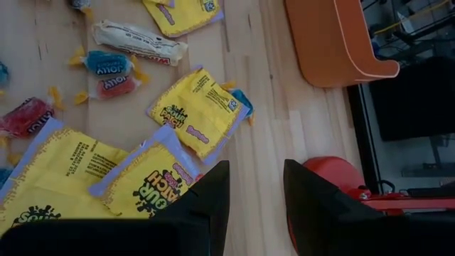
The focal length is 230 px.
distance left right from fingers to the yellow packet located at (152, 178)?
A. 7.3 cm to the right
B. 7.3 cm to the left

B. 7.3 cm to the left

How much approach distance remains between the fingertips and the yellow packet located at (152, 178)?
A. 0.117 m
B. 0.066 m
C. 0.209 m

B. 0.066 m

